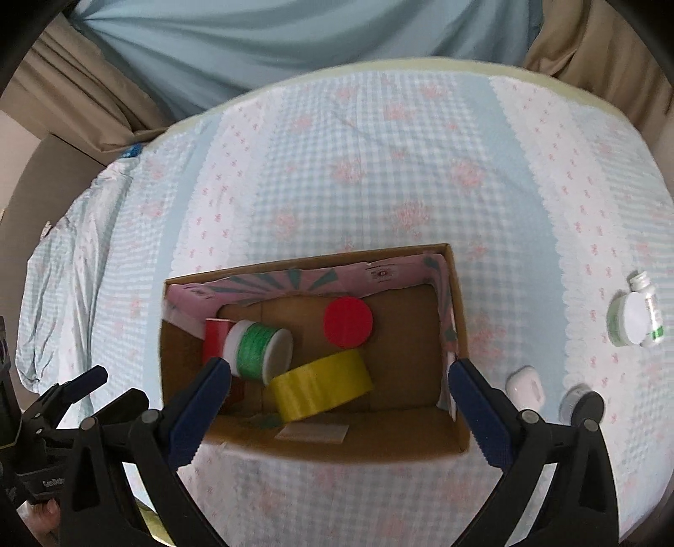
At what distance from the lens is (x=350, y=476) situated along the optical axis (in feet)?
0.79

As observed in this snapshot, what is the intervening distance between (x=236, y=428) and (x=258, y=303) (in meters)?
0.16

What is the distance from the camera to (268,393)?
11.55 inches

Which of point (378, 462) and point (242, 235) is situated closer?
point (378, 462)

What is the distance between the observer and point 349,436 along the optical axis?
0.20 metres

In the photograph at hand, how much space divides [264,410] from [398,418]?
0.17 meters

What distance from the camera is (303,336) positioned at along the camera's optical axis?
0.969 feet

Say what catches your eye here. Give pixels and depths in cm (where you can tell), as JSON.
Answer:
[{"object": "dark-lidded pot", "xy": [583, 406]}, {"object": "white lid", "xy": [282, 356], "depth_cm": 25.9}, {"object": "cardboard box", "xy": [461, 337], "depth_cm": 17.1}, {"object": "red carton", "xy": [215, 341], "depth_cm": 28.4}, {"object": "yellow tape roll", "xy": [322, 385], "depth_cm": 19.7}, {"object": "green-and-white jar", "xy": [636, 314]}]

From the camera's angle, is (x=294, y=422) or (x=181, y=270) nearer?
(x=294, y=422)

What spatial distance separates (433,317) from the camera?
0.865 feet

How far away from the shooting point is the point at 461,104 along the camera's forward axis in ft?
1.00

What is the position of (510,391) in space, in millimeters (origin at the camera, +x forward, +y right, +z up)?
(217, 191, -115)

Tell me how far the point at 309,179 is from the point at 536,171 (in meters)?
0.33

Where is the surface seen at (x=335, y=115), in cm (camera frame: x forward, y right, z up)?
(36.2, -0.2, 28.8)

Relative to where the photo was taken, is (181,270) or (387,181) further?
(181,270)

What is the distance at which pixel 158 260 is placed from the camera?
40.1cm

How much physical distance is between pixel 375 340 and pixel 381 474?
161 mm

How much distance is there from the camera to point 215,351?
0.28 m
